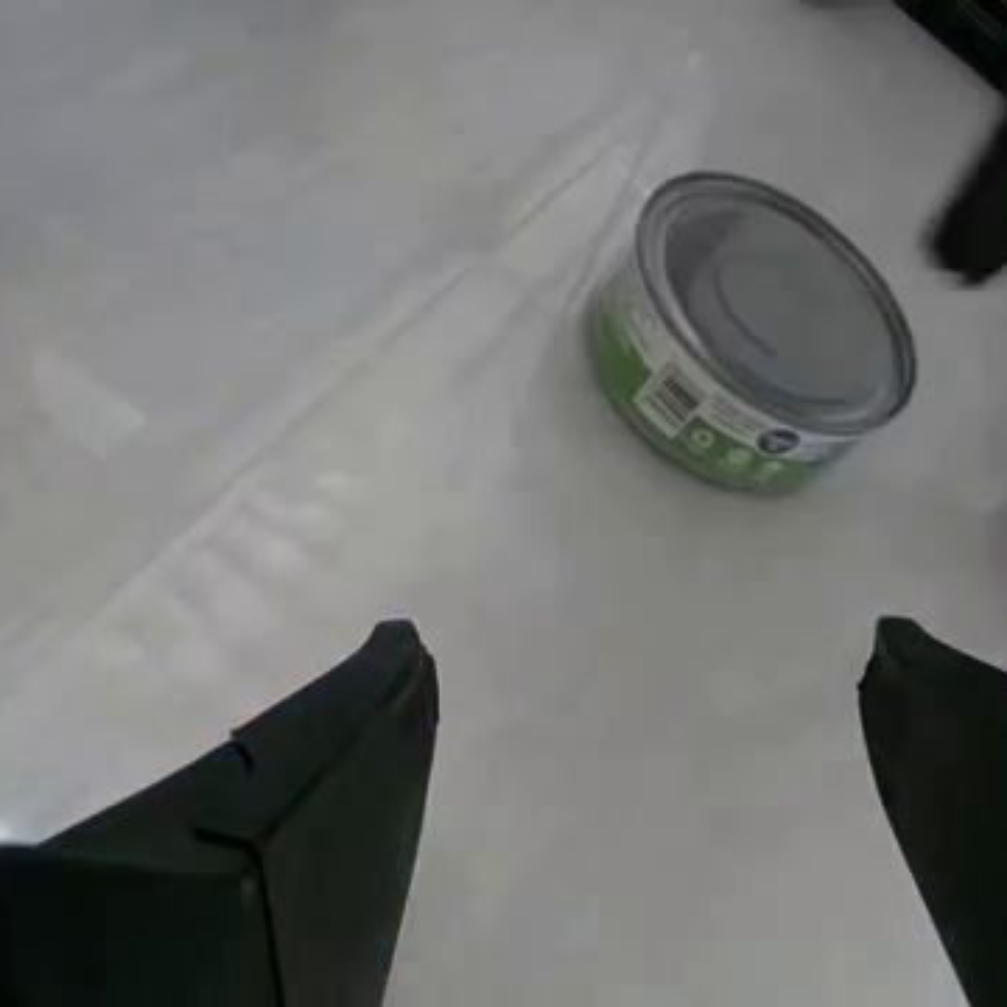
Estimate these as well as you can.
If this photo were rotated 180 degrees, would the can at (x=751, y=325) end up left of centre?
Yes
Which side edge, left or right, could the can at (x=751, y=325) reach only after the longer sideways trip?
Left
